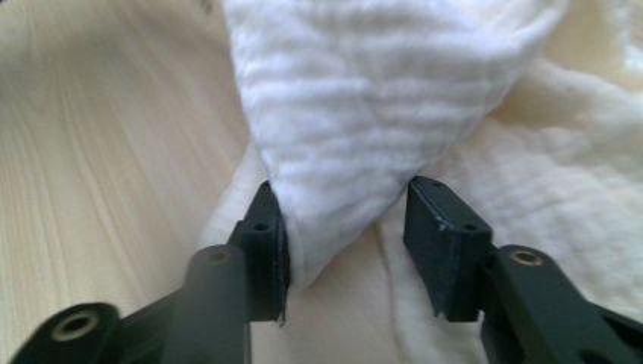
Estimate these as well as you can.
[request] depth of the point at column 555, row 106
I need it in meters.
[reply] About 0.13m
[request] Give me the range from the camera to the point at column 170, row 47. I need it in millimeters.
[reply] About 212mm
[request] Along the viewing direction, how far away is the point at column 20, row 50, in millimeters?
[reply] About 257mm
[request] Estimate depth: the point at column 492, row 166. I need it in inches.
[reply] About 5in
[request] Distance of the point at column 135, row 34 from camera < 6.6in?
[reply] No
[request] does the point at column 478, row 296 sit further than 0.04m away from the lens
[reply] Yes
